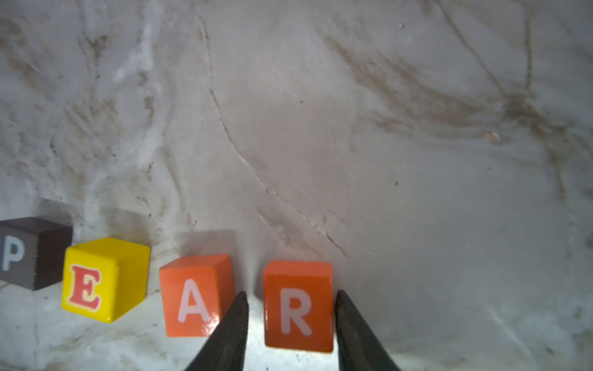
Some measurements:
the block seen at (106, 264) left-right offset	left by 9 cm
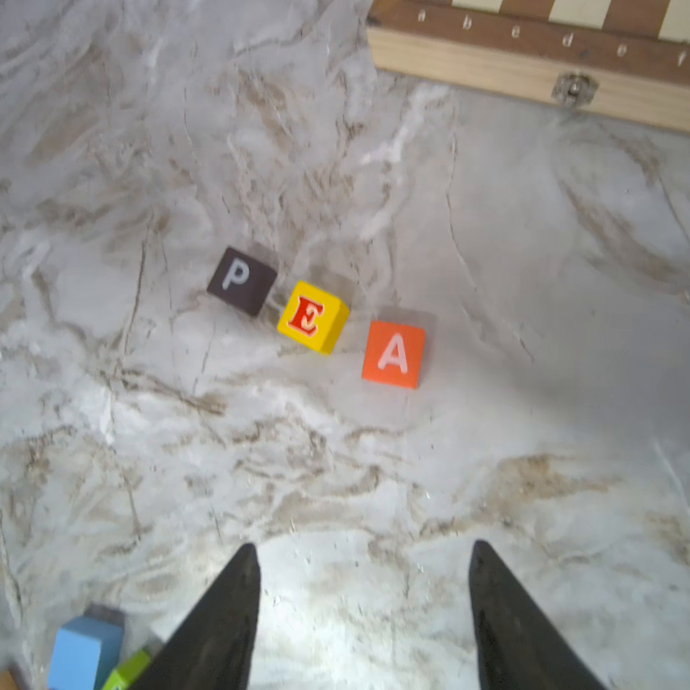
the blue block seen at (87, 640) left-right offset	left by 15 cm
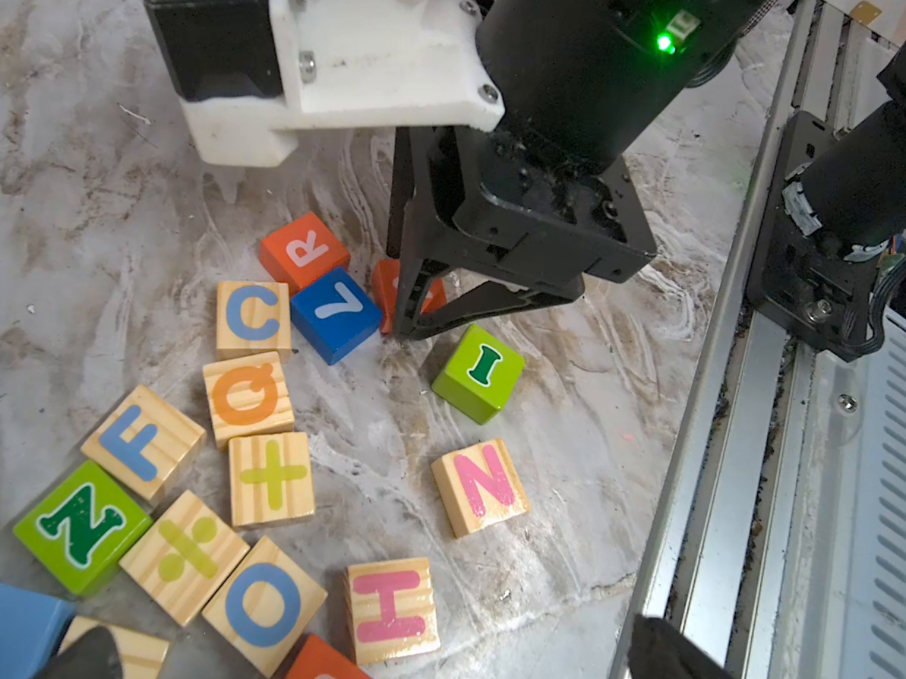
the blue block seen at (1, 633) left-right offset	left by 11 cm
